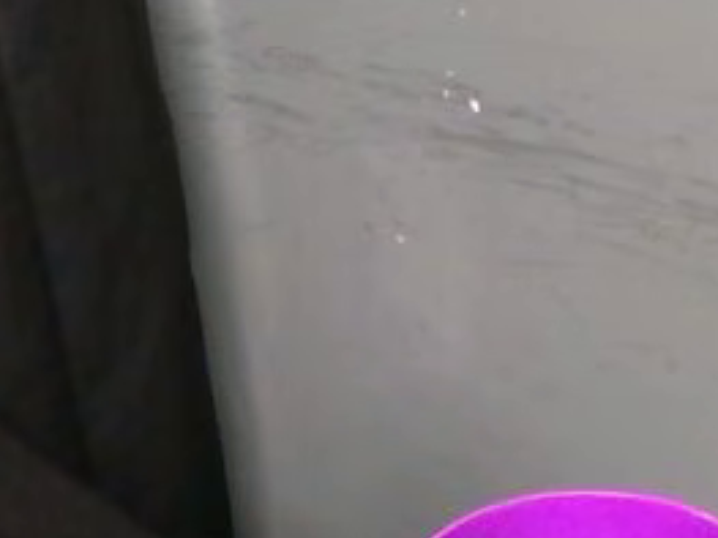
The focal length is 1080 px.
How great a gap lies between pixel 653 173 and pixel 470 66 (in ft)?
0.504

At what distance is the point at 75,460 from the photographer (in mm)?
914

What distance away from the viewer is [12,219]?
0.832 metres

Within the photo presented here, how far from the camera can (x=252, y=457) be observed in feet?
3.587

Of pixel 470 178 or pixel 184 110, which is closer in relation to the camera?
pixel 470 178

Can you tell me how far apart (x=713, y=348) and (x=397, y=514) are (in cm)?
40.2

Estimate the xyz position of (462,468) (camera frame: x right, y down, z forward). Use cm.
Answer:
(8.2, 15.5, 83.1)

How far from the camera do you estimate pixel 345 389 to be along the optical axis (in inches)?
36.54

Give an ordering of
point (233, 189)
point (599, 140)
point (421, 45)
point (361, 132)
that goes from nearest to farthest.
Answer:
point (599, 140), point (421, 45), point (361, 132), point (233, 189)

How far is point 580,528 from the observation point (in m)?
0.161

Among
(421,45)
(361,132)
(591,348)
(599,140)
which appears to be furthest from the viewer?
(361,132)

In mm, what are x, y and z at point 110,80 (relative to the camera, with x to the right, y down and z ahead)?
(-185, -143, 849)

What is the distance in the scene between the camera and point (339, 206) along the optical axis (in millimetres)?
857

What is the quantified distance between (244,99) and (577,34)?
14.64 inches

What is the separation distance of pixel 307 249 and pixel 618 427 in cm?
33.1

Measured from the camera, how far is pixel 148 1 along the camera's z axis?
0.927 m

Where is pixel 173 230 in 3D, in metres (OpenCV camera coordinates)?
(-0.150, -0.031, 0.916)

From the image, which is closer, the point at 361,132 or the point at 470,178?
the point at 470,178

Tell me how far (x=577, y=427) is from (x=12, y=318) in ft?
1.431

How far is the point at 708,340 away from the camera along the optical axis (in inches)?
23.85

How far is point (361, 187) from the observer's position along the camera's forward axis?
2.715 ft

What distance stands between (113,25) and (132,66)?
0.034 metres

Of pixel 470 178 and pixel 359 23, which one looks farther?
pixel 359 23
